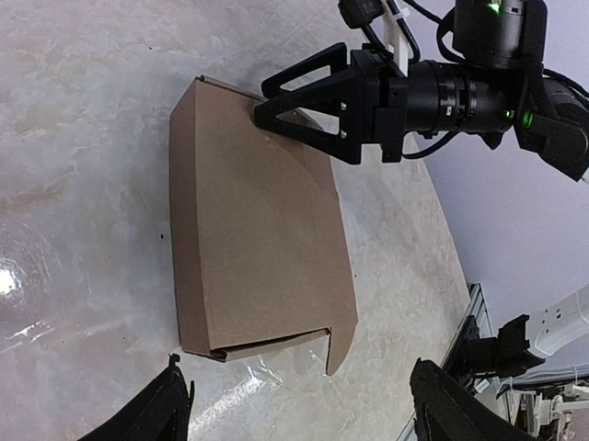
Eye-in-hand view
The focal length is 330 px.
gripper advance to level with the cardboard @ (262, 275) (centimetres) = 10
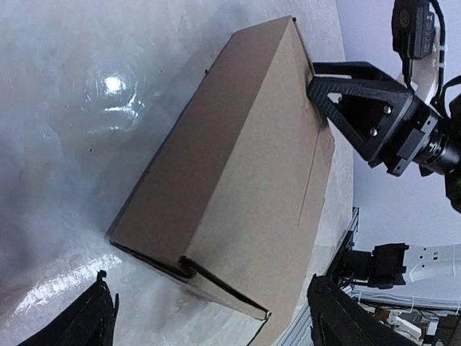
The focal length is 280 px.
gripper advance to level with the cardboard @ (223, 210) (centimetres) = 3
